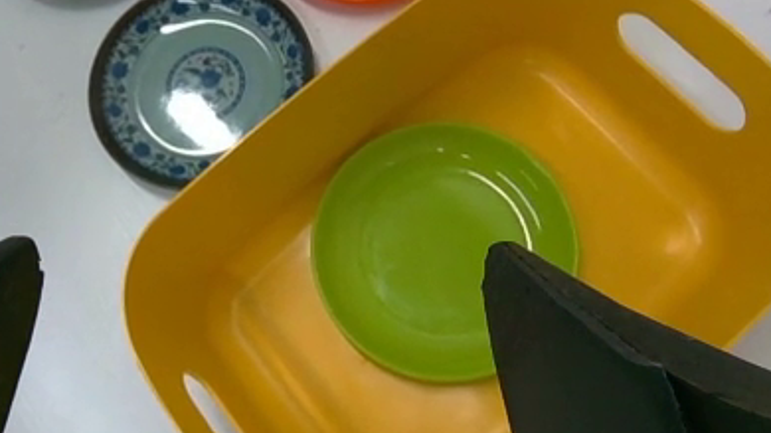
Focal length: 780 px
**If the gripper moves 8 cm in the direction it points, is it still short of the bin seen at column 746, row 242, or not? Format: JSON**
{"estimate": true}

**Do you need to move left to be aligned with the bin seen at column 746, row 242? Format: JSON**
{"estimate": false}

